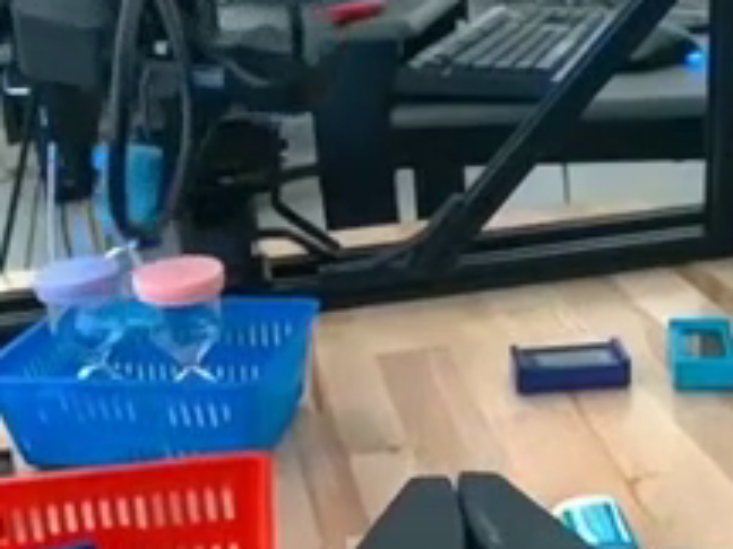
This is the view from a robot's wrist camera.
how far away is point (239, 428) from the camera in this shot 52.3 centimeters
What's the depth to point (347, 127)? 106.0 centimeters
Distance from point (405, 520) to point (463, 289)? 66.9 centimeters
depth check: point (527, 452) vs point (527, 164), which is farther point (527, 164)
